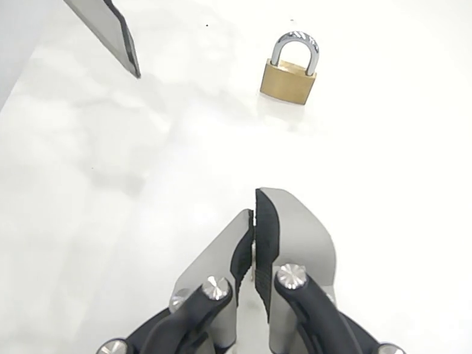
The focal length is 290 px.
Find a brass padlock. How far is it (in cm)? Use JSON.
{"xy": [286, 81], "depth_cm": 25.1}
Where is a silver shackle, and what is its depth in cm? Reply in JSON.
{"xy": [301, 37], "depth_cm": 21.6}
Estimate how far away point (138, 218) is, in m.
0.20
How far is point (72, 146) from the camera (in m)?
0.22
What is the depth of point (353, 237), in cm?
22.0
